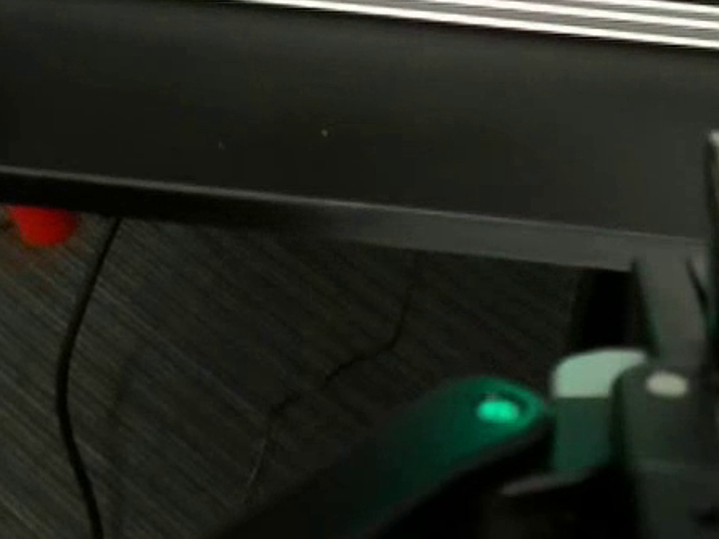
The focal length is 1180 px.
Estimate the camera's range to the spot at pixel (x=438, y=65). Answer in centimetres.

The depth is 28 centimetres.

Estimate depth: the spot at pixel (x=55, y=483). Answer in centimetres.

Looks like 118 centimetres.

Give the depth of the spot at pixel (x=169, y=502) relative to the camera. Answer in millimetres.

It's about 1156 millimetres away.

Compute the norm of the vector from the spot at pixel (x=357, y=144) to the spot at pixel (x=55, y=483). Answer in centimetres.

Roughly 98 centimetres in a straight line.

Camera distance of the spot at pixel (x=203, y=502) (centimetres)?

It's 115 centimetres away.

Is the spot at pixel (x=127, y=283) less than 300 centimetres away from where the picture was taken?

Yes

